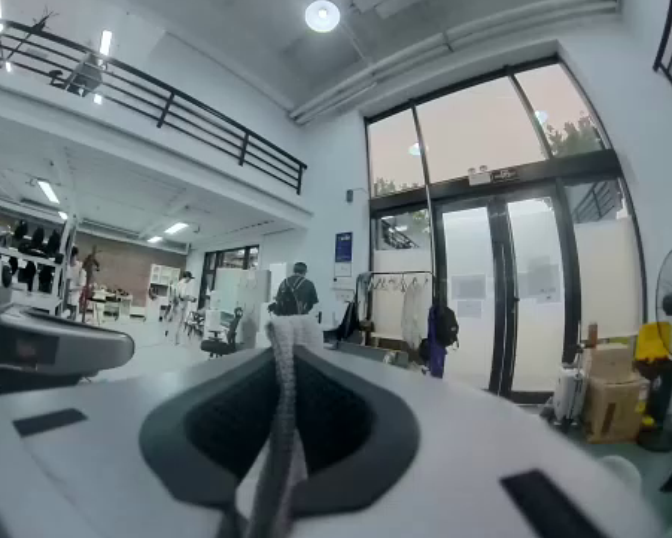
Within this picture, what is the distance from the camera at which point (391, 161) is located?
357.0cm

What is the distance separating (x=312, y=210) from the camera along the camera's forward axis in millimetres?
3915

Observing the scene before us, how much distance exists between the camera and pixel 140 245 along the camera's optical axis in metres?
5.163

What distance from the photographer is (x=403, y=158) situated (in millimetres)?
3463

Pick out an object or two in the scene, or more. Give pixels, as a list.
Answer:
- cloth (279, 444)

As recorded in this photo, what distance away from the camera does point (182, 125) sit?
2.237 meters

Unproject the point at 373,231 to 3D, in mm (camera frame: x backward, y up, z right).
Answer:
(-3616, 583, 602)

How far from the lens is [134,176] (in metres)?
2.228

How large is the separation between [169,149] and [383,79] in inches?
146.37

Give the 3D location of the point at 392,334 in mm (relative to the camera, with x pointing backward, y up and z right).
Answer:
(-3178, -908, 794)

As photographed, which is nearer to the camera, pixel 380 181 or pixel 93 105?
pixel 93 105

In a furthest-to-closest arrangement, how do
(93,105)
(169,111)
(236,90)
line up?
(236,90)
(169,111)
(93,105)

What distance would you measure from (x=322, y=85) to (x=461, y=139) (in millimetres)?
2970

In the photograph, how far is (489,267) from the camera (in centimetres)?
267.2

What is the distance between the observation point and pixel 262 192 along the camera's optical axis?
3.113m

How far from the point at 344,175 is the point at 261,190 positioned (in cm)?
149.7

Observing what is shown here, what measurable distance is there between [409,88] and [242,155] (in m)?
3.049

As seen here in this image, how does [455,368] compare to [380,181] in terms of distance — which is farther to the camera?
[380,181]
